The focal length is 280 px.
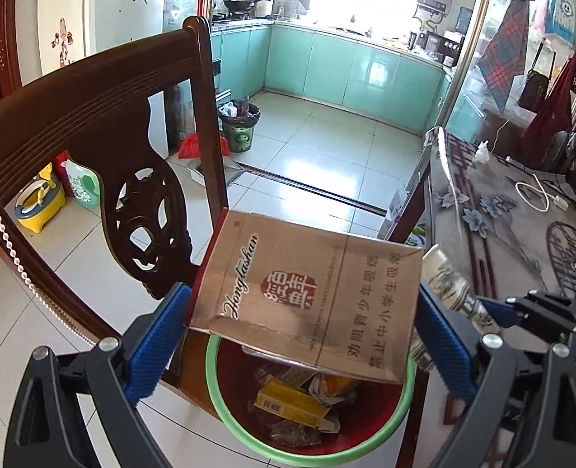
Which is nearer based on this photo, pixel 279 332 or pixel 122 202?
pixel 279 332

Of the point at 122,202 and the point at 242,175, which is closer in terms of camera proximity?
the point at 122,202

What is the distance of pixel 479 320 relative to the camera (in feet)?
0.47

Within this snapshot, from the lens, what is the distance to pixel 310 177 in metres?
1.69

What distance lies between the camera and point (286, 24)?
6.819 feet

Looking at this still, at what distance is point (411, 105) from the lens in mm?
2251

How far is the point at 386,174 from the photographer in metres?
1.83

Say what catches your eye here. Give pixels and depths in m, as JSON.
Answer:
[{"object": "flattened brown cigarette carton", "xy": [307, 293], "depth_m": 0.104}, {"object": "dark wooden chair", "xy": [91, 135], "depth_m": 0.237}, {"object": "yellow pack", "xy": [289, 404], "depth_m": 0.393}, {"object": "table", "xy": [507, 231], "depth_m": 0.382}, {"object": "tiled floor", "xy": [325, 140], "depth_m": 2.045}]

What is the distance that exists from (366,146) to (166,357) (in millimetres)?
2230

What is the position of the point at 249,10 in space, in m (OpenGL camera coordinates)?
(-0.385, 2.000, -1.894)

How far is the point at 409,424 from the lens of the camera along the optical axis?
0.23 meters

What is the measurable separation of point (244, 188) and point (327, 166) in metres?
0.60

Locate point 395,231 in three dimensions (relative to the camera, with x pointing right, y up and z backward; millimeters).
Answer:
(358, 4, -881)

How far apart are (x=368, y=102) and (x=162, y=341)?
2765 mm

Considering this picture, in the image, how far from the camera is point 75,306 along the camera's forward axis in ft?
0.75

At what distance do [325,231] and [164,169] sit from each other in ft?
1.13

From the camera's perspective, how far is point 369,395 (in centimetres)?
35.8

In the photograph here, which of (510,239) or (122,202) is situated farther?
(510,239)
